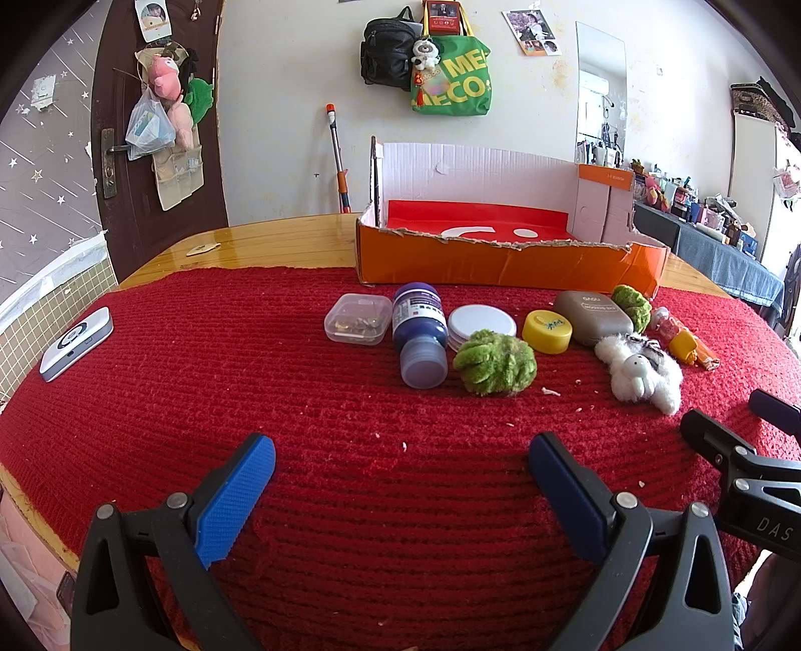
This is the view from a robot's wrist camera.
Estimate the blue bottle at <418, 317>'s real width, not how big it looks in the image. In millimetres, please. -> roughly 25 mm
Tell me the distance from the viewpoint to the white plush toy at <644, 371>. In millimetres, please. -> It's about 115 mm away.
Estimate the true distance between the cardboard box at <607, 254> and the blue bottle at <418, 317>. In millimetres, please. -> 156 mm or so.
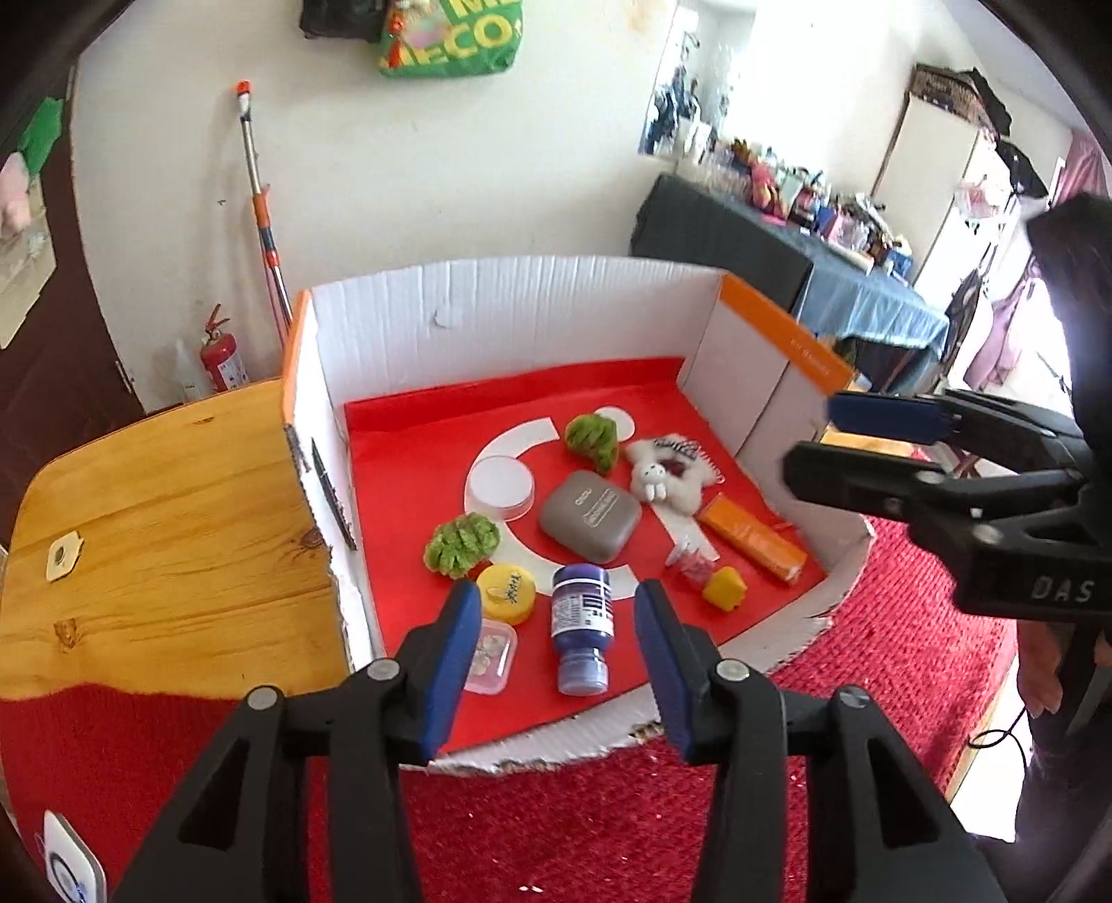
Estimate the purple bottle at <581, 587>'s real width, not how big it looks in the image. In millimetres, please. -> roughly 26 mm
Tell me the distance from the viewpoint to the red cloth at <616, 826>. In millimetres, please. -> It's about 142 mm away.
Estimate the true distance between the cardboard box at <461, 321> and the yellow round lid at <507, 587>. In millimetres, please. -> 152 mm or so.
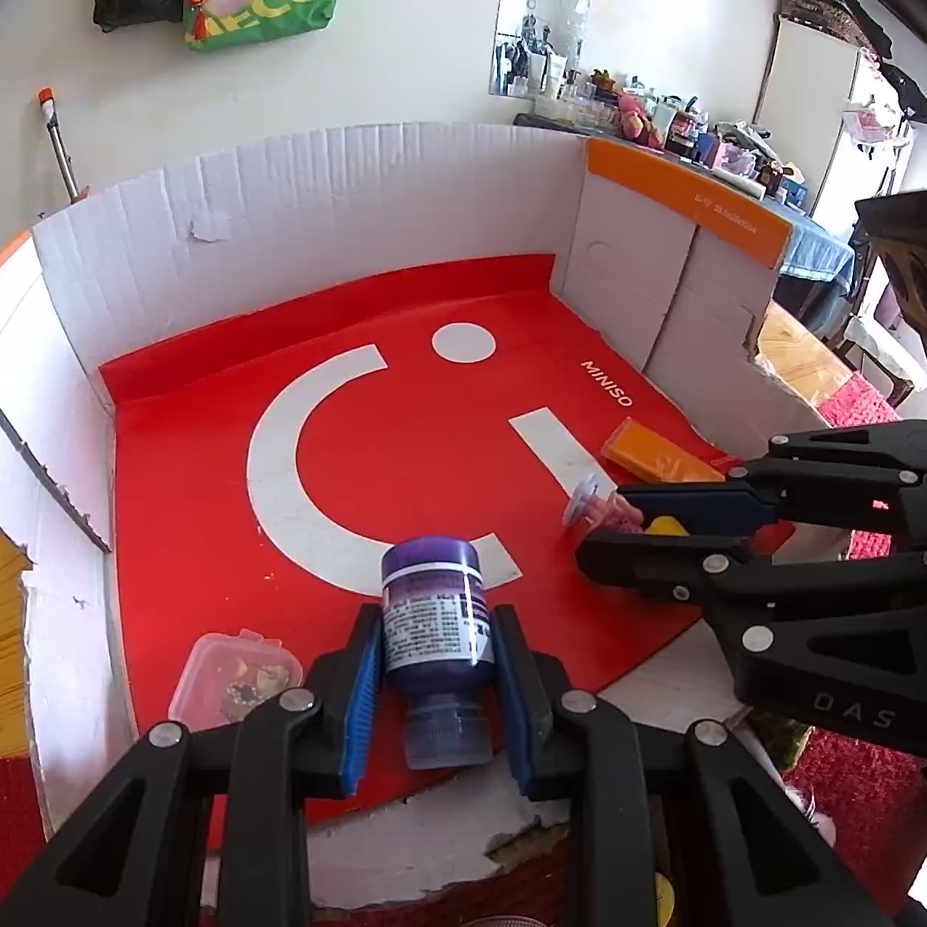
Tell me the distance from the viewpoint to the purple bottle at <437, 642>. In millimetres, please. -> It's about 97 mm away.
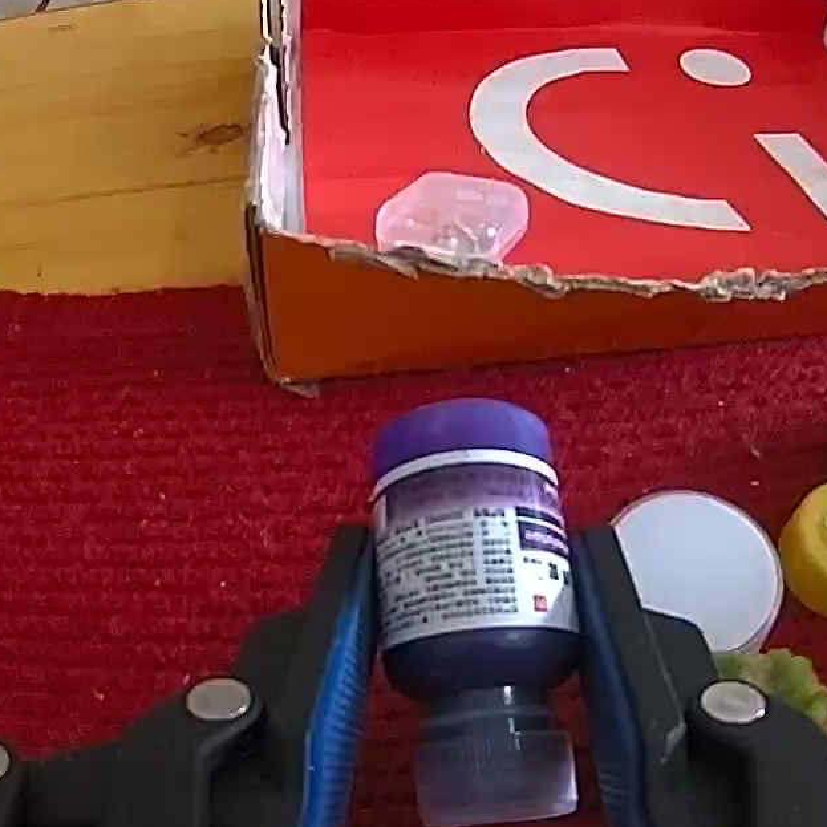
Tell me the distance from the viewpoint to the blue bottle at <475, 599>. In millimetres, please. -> It's about 98 mm away.
